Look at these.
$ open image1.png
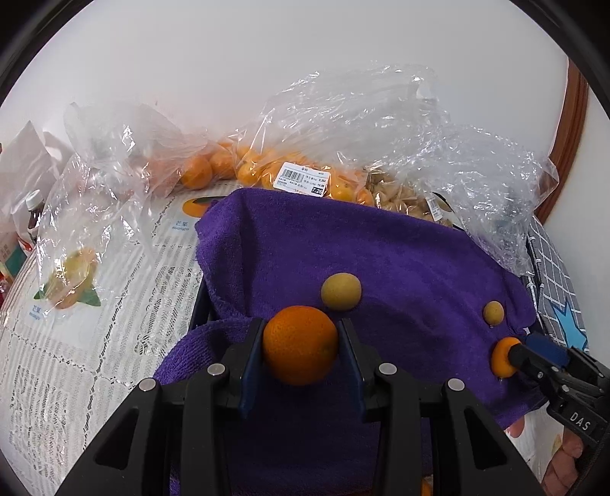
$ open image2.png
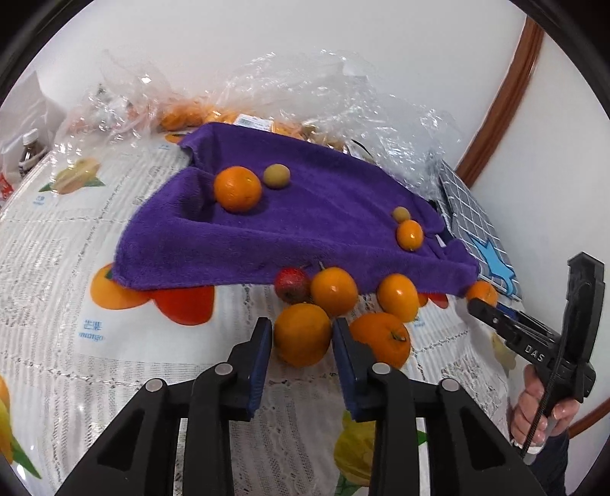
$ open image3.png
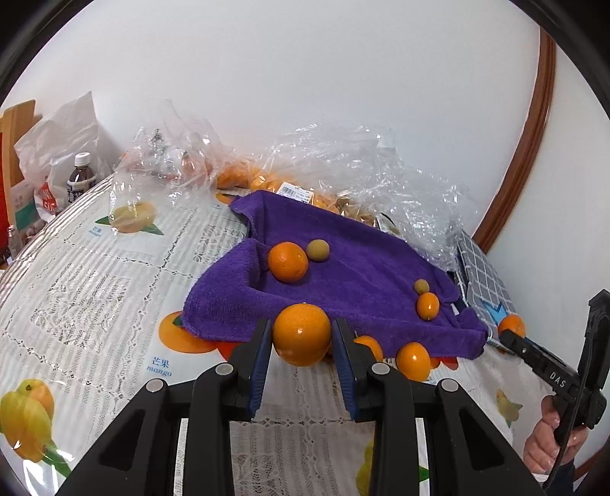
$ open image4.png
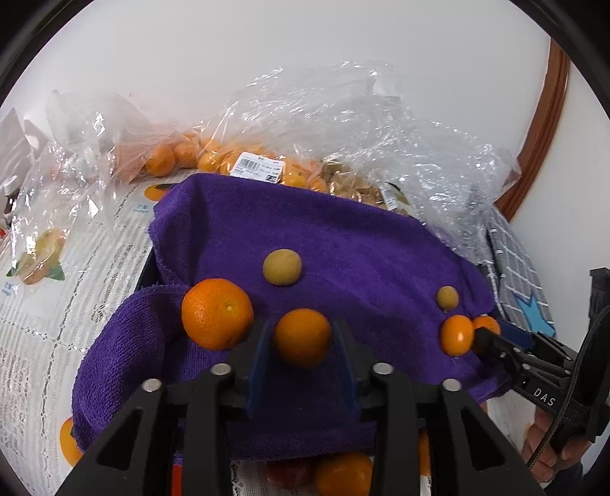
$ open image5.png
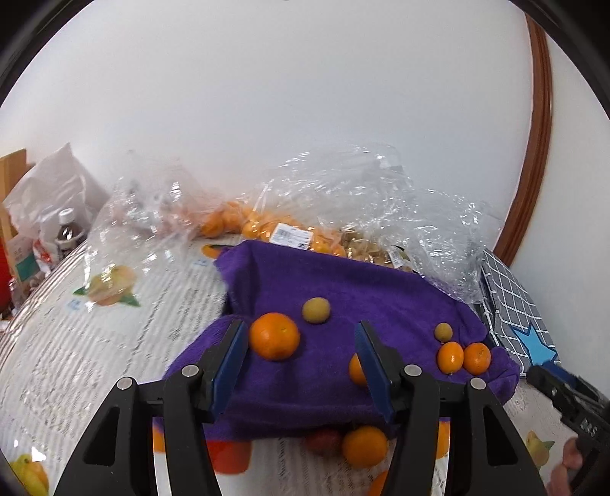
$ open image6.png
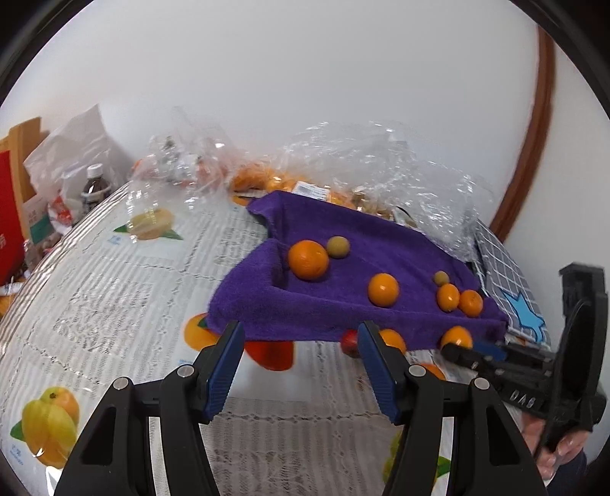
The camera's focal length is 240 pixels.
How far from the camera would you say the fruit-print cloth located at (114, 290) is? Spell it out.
six inches
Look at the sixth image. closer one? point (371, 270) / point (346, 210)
point (371, 270)
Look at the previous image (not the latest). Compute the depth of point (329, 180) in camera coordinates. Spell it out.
fifteen inches
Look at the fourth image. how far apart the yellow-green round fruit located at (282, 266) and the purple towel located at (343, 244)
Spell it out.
four inches
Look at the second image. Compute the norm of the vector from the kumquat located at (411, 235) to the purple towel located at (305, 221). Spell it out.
five inches
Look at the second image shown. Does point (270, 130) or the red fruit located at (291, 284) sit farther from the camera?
point (270, 130)
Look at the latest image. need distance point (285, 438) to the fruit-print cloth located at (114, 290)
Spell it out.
seven inches
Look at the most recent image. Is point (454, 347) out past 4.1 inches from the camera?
yes
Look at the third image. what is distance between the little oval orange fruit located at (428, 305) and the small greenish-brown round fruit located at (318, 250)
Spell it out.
six inches
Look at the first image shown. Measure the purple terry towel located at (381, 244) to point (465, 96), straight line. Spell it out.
fourteen inches
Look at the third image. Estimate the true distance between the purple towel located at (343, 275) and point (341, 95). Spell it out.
fifteen inches
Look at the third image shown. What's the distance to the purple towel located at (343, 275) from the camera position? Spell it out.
eleven inches
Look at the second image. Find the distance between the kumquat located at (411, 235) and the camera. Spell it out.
ten inches
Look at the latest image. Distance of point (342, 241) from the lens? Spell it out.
eleven inches
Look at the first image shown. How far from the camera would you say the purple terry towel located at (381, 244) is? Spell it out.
nine inches
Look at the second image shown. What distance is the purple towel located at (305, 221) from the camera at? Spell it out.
eight inches
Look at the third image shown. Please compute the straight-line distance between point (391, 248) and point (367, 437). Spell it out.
twelve inches
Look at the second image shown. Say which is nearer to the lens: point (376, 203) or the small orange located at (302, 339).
the small orange located at (302, 339)
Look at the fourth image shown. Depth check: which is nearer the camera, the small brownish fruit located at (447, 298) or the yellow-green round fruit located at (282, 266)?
the yellow-green round fruit
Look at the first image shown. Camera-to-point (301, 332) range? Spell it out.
four inches
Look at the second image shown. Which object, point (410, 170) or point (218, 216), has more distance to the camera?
point (410, 170)
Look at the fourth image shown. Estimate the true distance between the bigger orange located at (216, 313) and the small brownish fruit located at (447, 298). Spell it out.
eight inches
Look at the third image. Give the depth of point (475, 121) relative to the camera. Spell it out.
sixteen inches
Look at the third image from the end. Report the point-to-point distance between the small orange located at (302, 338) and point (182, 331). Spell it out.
three inches
